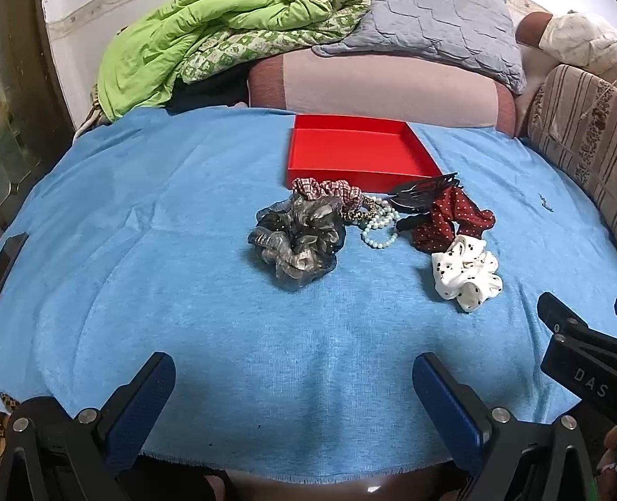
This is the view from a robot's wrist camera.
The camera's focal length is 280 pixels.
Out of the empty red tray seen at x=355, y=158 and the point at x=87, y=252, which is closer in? The point at x=87, y=252.
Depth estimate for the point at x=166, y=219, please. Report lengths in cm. About 35.2cm.
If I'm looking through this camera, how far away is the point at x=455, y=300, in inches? About 10.4in.
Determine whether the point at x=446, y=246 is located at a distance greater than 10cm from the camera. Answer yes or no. Yes.
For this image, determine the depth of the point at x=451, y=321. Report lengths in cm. About 24.7cm.
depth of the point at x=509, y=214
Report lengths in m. About 0.384m.
